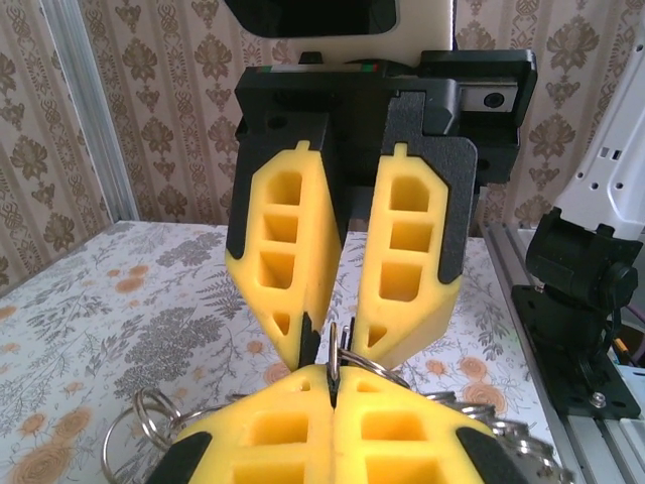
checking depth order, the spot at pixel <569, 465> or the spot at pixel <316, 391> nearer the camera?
The spot at pixel <316, 391>
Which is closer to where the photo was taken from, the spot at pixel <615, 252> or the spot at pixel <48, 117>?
The spot at pixel <615, 252>
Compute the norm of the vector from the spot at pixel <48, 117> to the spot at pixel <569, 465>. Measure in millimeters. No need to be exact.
Around 862 millimeters
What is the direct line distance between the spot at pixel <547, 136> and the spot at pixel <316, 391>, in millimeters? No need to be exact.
Around 688 millimeters
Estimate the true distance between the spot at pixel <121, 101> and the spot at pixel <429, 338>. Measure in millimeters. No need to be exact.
Around 810 millimeters
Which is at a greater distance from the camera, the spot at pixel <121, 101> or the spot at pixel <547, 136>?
The spot at pixel <121, 101>
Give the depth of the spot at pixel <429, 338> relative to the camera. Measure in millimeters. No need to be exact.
Around 109 millimeters
